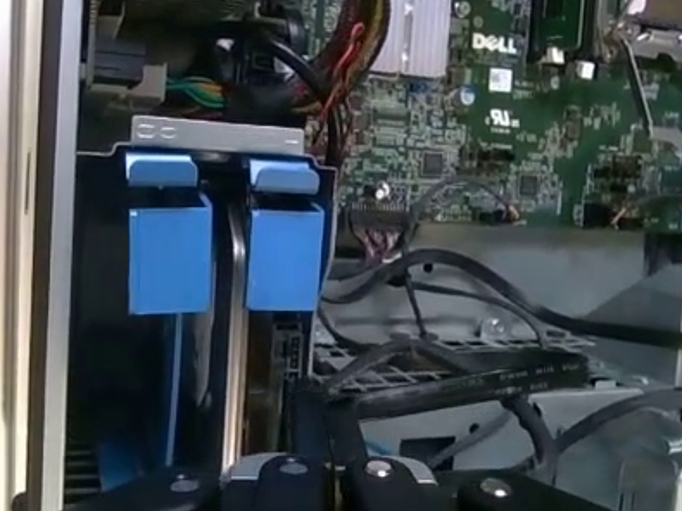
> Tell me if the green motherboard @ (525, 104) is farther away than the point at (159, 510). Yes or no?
yes
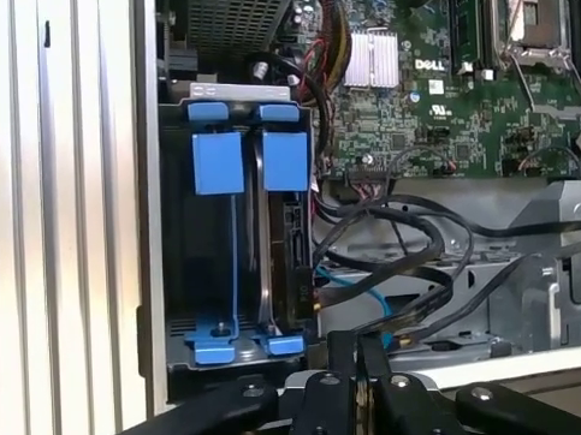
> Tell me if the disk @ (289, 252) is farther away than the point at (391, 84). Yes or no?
no
